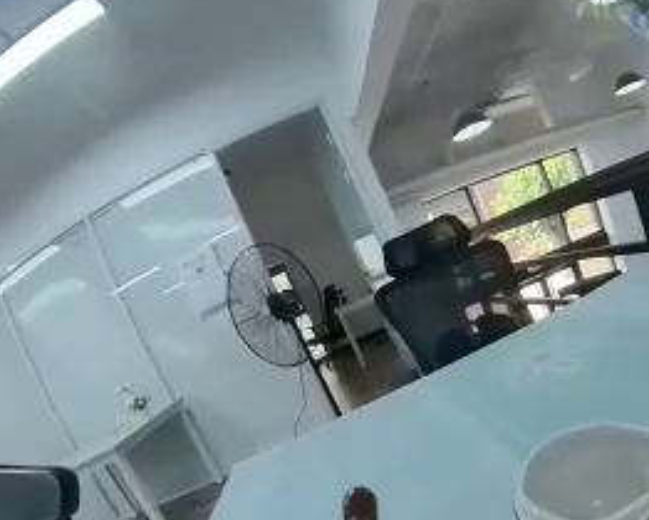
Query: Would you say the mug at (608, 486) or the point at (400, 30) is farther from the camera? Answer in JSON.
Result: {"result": "point at (400, 30)"}
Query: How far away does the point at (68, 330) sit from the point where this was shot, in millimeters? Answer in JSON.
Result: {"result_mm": 2742}
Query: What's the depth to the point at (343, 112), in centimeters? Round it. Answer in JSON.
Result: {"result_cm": 291}
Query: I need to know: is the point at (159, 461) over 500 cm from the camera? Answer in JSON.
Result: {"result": false}
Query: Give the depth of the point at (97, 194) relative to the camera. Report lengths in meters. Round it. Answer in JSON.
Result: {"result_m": 2.84}
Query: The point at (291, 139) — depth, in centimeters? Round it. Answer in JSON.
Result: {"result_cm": 340}
